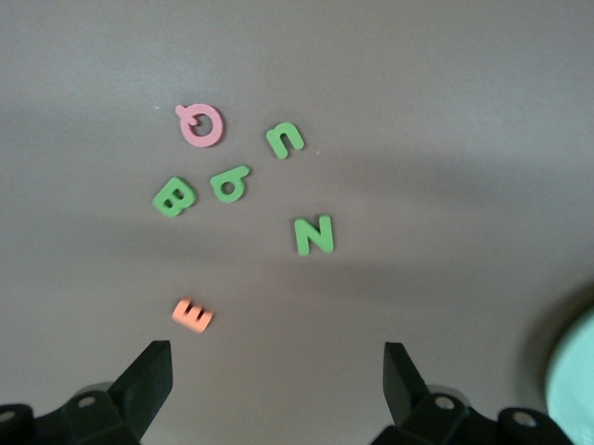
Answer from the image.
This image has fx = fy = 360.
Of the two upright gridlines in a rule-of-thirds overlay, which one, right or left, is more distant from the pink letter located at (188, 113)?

right

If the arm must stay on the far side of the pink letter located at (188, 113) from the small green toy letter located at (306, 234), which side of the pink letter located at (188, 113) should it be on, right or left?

left

